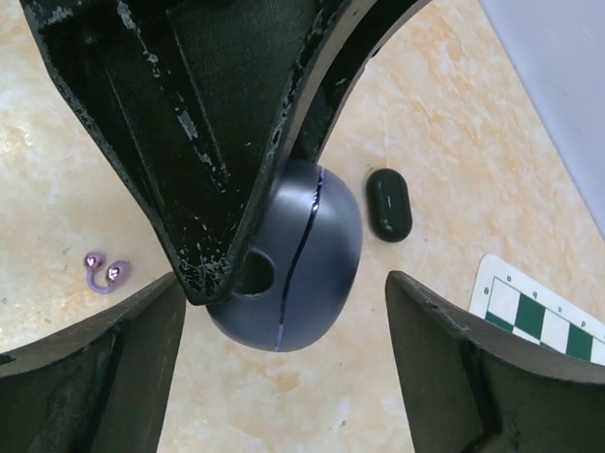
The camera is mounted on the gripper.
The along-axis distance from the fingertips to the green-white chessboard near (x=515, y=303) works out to 13.0 centimeters.
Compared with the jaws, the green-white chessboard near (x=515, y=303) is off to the right.
